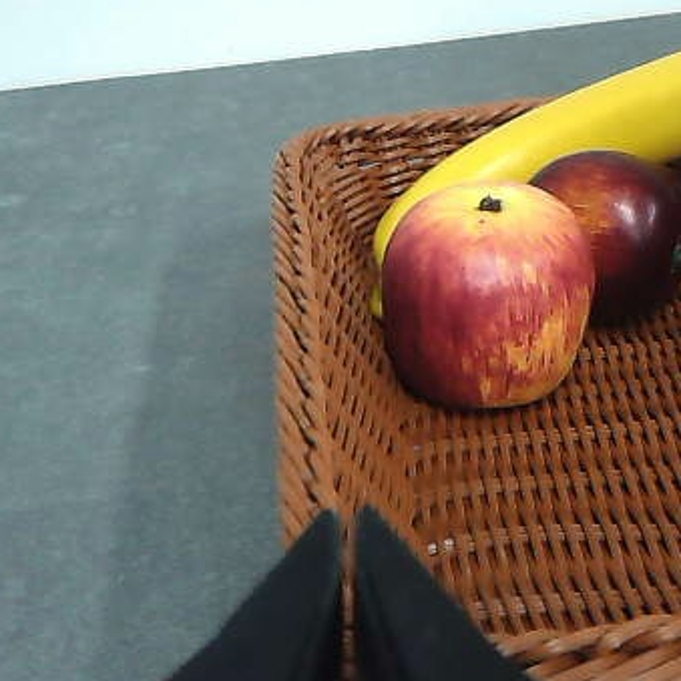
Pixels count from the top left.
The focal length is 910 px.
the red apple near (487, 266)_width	2.6 in
